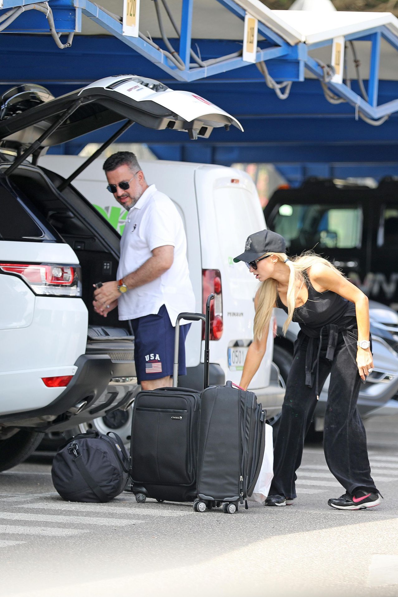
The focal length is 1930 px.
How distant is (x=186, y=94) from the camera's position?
39.4 feet

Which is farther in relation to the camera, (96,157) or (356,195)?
(356,195)

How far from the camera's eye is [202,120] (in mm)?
11992

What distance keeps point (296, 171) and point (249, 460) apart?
33385 millimetres

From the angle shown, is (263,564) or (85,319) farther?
(85,319)

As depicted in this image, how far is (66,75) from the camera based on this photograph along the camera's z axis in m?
19.2

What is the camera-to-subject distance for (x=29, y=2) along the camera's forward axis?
11.8 m

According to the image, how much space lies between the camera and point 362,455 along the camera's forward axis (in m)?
11.7

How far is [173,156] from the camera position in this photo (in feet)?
104

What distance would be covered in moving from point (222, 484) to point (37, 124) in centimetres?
318

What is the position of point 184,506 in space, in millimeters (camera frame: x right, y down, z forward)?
(-85, 1250, 11594)

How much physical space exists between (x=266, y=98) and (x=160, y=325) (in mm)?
11820

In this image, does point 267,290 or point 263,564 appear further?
point 267,290

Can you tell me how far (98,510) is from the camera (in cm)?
1107

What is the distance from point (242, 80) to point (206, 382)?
342 inches

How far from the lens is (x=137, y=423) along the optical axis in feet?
37.3

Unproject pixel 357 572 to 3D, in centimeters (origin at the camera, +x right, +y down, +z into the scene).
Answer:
(69, 118, 834)

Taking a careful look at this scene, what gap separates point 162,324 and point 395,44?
9.42 metres

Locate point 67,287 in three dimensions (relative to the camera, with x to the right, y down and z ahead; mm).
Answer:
(-778, -67, 11406)

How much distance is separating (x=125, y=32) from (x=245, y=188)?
185 cm

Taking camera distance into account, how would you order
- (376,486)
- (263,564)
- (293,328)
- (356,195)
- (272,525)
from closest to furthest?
(263,564), (272,525), (376,486), (293,328), (356,195)

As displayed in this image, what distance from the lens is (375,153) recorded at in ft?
111

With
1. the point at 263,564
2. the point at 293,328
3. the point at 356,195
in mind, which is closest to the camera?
the point at 263,564
